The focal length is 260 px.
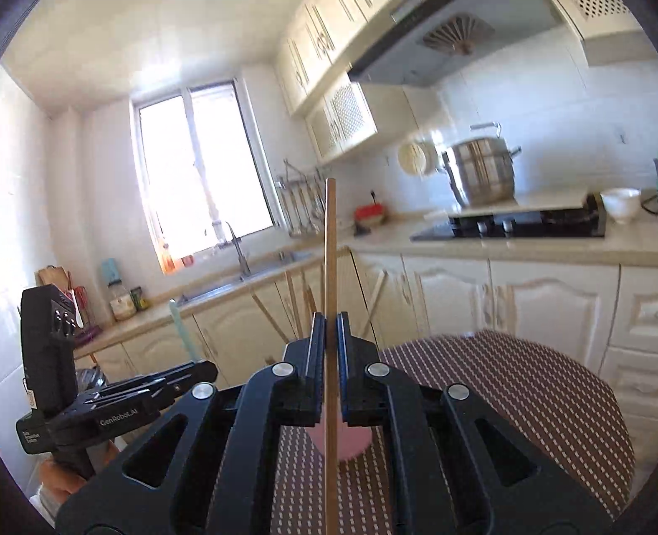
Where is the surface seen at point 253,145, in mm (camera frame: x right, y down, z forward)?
(-564, -899, 1699)

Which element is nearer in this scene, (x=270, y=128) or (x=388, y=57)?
(x=388, y=57)

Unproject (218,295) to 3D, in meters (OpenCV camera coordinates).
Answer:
(-0.499, 0.130, 1.091)

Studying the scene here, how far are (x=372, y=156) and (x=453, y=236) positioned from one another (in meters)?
1.136

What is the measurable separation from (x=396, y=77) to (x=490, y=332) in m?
1.137

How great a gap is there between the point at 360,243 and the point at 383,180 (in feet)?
2.281

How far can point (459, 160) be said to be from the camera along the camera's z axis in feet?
2.585

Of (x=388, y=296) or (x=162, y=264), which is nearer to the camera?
(x=388, y=296)

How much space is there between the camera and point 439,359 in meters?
0.403

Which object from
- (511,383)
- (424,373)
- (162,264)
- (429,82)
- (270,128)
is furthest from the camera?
(270,128)

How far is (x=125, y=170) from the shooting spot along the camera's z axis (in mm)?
1276

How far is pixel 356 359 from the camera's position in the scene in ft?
0.290

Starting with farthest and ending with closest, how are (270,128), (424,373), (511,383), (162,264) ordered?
(270,128), (162,264), (424,373), (511,383)

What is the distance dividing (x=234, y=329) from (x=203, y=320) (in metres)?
0.151

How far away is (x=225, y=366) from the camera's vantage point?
3.625ft

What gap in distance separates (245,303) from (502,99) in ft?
4.906

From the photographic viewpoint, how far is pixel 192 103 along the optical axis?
1483mm

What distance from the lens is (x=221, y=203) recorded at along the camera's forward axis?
1678 mm

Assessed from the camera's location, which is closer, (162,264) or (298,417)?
(298,417)

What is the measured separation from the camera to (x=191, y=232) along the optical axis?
159.2cm

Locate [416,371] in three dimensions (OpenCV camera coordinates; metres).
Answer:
(0.147, 0.178, 0.398)

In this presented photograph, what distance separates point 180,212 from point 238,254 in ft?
1.846

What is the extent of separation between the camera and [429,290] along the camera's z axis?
91.9 centimetres
